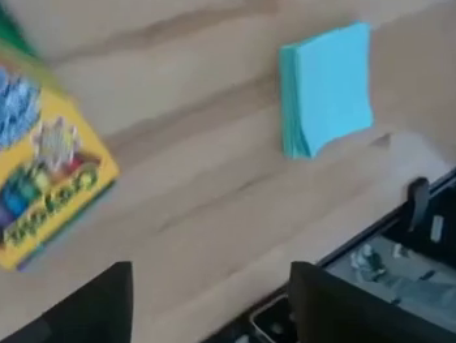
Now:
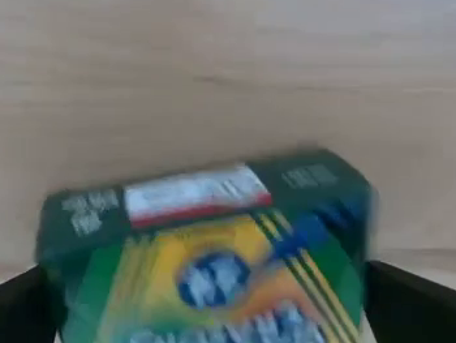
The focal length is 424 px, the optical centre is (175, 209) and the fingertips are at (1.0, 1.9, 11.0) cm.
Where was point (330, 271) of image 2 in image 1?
[7, 36]
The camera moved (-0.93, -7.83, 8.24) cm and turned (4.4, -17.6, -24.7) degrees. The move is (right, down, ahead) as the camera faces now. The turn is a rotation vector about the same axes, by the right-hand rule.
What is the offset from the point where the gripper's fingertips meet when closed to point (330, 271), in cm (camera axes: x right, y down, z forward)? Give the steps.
Match in image 1: (7, 36)
Lens distortion: small
With the camera's turn undone = (7, 36) rotated by (-4.4, 17.6, 24.7) degrees = (217, 55)
Parallax in y = 55 − 271 = -216 px
Pixels from centre = 55 − 209 = -154 px
Depth = (focal length × move down − pixels from centre × move ahead) ÷ parallax = (424 × (-7.83) − (-154) × 8.24) ÷ (-216) = (-3319.92 − (-1268.96)) ÷ (-216) = -2050.96 ÷ (-216) = 9.5 cm
Right of the camera = (x − centre x) × depth ÷ focal length = (330 − 175) × 9.5 ÷ 424 = 3.5 cm
Down from the camera = (y − centre y) × depth ÷ focal length = (271 − 209) × 9.5 ÷ 424 = 1.4 cm
Offset = (right, down, depth) − fingertips = (3.5, 1.4, 9.5) − (1.0, 1.9, 11.0) = (2.5, -0.5, -1.5) cm
Between the fingers? maybe
